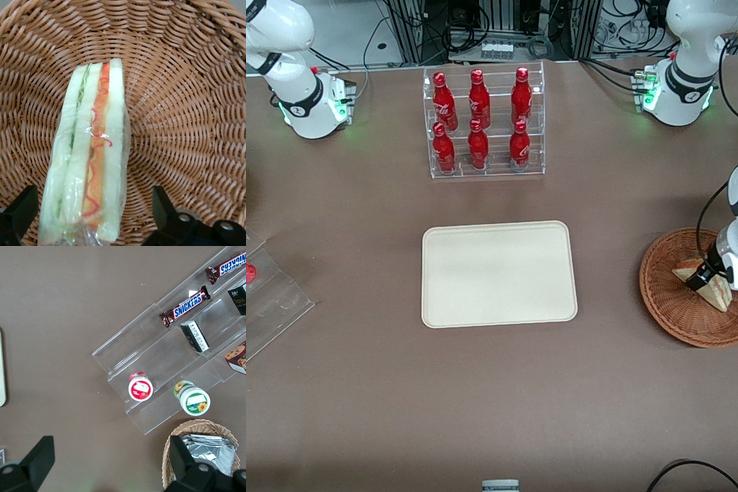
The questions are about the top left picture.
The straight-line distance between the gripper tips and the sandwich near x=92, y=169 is 4.1 cm.
